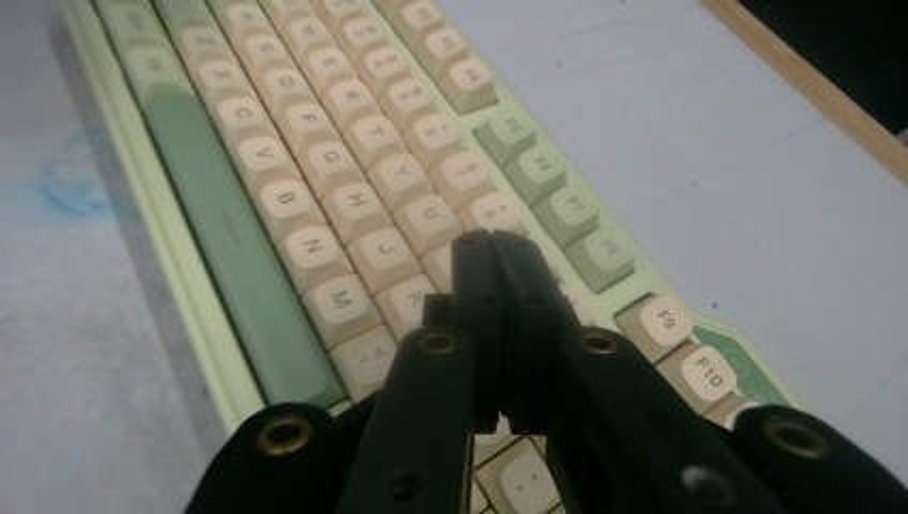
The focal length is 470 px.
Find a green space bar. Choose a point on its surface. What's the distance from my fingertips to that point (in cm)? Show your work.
Where the fingertips would meet: pixel (489, 283), depth ≈ 11.2 cm
Green space bar: pixel (285, 354), depth ≈ 12.1 cm
Forward = object depth − fingertip depth = 12.1 − 11.2 = 0.9 cm
Right of the fingertips ≈ -5.2 cm
Down from the fingertips ≈ 1.9 cm
Total distance = √(forward² + right² + down²) = √(0.9² + (-5.2)² + 1.9²) = 5.6 cm
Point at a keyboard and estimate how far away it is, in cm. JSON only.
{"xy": [328, 142], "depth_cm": 15.8}
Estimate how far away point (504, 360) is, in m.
0.083
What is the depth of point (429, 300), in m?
0.093
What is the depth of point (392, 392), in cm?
6.3
